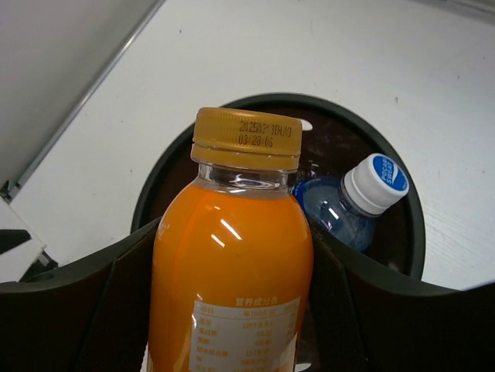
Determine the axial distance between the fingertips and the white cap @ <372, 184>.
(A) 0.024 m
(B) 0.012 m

A

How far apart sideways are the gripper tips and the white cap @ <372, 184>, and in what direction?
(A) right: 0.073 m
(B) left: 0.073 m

A

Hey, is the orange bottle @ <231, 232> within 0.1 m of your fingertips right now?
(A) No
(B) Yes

B

